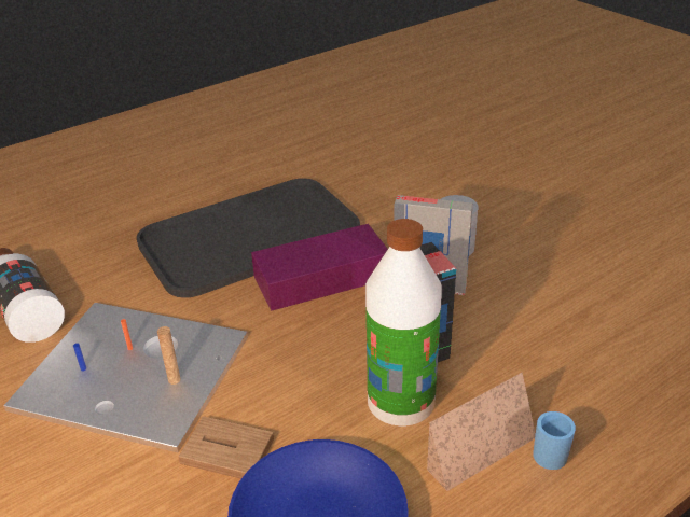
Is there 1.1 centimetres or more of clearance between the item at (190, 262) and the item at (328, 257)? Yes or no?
No

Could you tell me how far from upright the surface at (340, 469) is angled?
53°

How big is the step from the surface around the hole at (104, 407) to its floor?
0.3 centimetres

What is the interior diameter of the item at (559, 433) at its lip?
2.6 centimetres

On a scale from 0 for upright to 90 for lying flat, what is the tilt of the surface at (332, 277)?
0°

